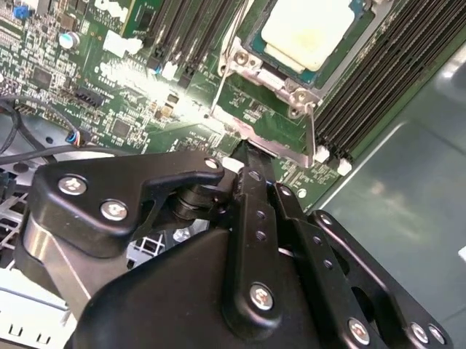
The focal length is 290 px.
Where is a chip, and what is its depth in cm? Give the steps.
Pixel: (41, 76)
Edge pixels: (33, 74), (50, 83)
Size in the image = sqrt((50 - 33)^2 + (83 - 74)^2) = 19 px
Real size ≈ 1.2 cm
Distance = focal length * real size / size in the image = 290 * 1.2 / 19 = 18.3 cm
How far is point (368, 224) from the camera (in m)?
0.18
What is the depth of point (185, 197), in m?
0.11
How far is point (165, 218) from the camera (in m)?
0.10
